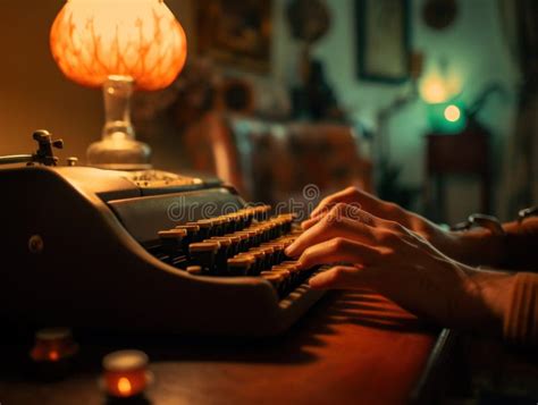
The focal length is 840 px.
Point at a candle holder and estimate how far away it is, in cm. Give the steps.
Pixel: (126, 373)
Endpoints: (101, 385), (148, 363)
Size in pixels = sqrt((148 - 101)**2 + (385 - 363)**2) = 52 px
Actual size ~ 4.5 cm
Distance = focal length * actual size / size in pixels = 840 * 4.5 / 52 = 72.7 cm
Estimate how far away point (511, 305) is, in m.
0.87
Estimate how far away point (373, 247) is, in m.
0.92
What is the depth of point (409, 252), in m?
0.92
